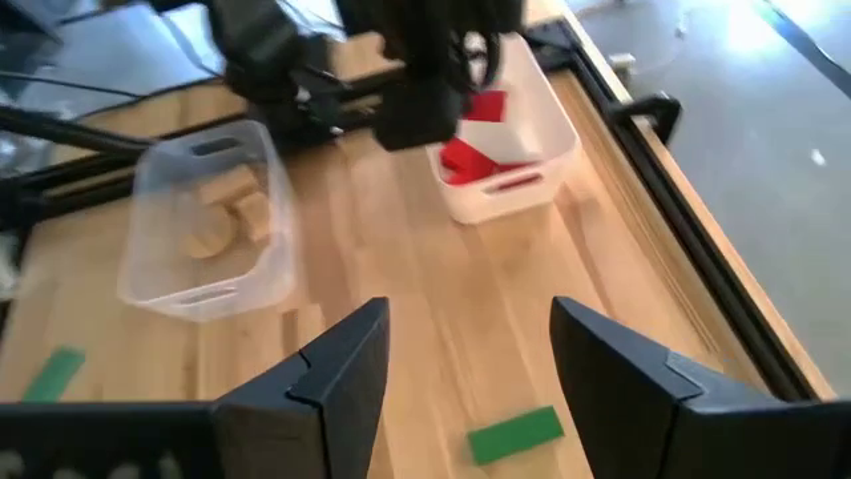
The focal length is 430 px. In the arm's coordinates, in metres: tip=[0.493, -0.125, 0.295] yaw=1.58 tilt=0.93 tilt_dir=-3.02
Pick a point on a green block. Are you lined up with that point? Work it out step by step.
Green block: at (517, 433)
Spot straight below the gripper: (499, 447)
Gap right in the picture ≈ 0.015 m
Gap up in the picture ≈ 0.011 m
Picture right, in the arm's axes = (cos(yaw), sin(yaw)) = (cos(1.58), sin(1.58)) = (-0.009, 1.000)
Picture up, in the arm's axes = (-sin(yaw), cos(yaw)) = (-1.000, -0.009)
Move = gap right × picture right + gap up × picture up = 0.015 × (-0.009, 1.000) + 0.011 × (-1.000, -0.009) = (-0.011, 0.015) m
New position = tip + move = (0.493, -0.125) + (-0.011, 0.015) = (0.482, -0.110) m
Distance to move = √((-0.011)² + 0.015²) = 0.019 m
Lined up (within 0.02 m)? 0.019 < 0.02, so yes
